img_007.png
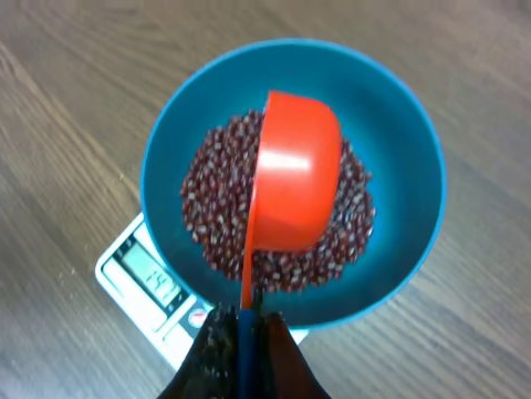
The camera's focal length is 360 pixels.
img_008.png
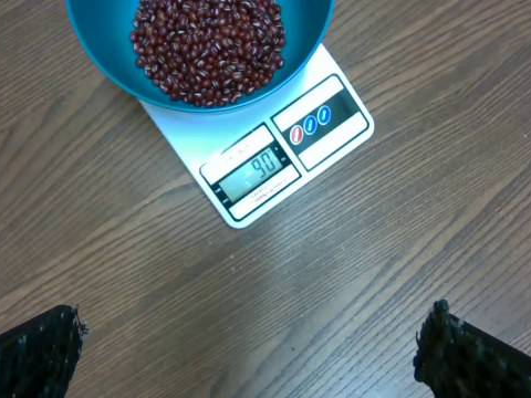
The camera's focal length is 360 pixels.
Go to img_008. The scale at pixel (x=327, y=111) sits 0.304 metres from the camera.
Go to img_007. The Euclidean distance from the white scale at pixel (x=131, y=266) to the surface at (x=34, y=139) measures 0.163 metres.
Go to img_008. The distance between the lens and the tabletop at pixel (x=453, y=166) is 0.328 metres.
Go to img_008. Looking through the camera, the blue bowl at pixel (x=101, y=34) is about 0.241 metres away.
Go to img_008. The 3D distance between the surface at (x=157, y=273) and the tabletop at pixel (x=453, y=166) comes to 0.281 metres.
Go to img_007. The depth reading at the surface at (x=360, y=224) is 0.245 metres.
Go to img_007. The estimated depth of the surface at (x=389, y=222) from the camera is 0.236 metres.
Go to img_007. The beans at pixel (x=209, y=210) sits 0.238 metres from the camera.
